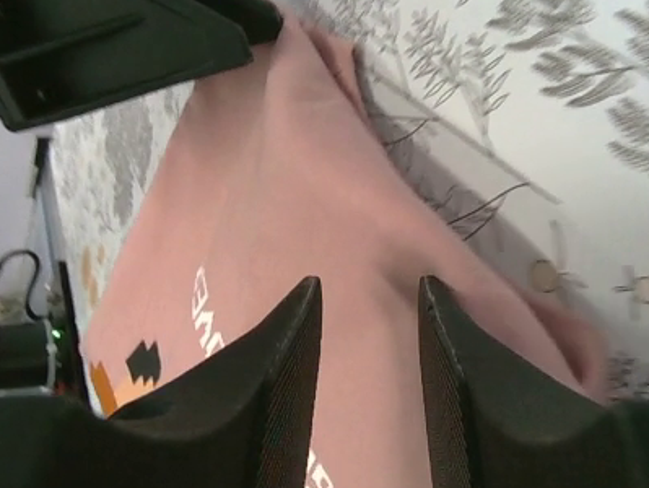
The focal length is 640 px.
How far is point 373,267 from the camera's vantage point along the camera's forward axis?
0.178 meters

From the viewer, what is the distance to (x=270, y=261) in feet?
0.703

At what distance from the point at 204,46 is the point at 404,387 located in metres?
0.124

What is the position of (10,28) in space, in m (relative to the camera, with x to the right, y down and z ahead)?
(-0.102, -0.070, 0.211)

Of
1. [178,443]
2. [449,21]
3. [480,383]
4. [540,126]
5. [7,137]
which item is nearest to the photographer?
[178,443]

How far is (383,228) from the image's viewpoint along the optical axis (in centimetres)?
17.7

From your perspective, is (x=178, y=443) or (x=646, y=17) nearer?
(x=178, y=443)

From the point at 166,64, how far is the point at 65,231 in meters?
0.513

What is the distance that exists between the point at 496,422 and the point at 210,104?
22.3 cm

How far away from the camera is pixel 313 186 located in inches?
7.83

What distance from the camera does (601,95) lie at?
14.1 centimetres

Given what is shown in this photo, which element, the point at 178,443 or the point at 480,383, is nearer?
the point at 178,443

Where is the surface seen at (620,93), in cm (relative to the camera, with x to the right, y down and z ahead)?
(6.7, -3.4, 13.7)

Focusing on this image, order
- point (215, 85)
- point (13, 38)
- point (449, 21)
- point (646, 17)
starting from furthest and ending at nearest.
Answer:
point (215, 85), point (13, 38), point (449, 21), point (646, 17)

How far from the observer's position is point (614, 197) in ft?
0.454

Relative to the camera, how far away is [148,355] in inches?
11.39

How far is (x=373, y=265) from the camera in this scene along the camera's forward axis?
0.584 feet

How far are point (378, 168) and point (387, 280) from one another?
0.036m

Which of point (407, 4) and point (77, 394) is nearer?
point (407, 4)

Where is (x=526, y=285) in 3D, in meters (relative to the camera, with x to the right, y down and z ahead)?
(0.051, 0.011, 0.160)

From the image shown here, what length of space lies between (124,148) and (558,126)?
40.2cm

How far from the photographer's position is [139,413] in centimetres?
7.5

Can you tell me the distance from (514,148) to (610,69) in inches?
1.28
